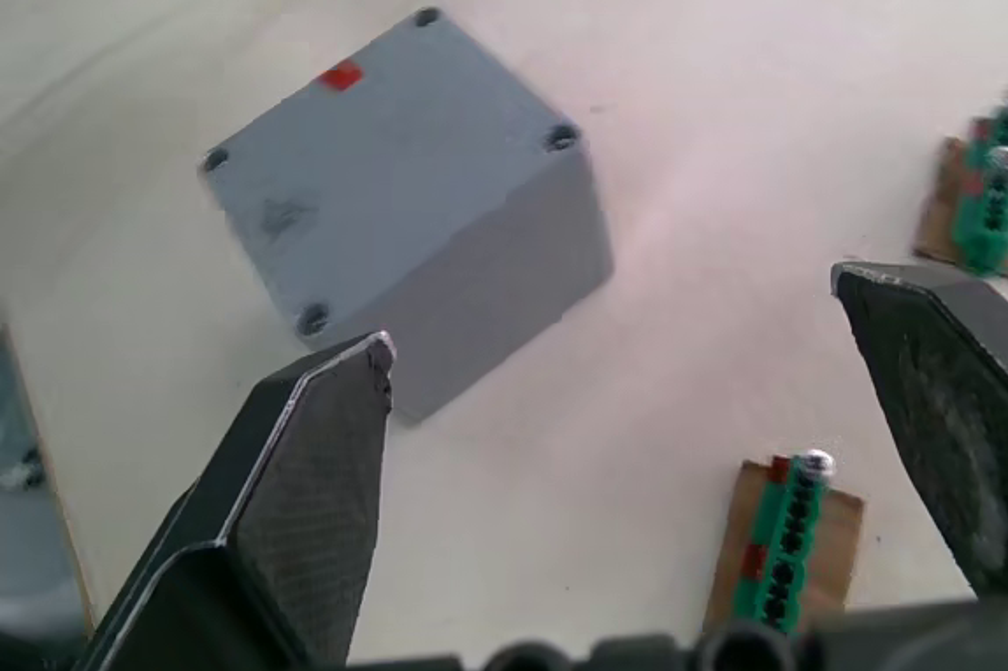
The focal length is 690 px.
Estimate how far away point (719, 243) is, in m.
0.20
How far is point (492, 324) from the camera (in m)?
0.17
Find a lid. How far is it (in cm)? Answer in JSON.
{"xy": [378, 164], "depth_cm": 15.6}
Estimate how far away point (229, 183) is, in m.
0.16
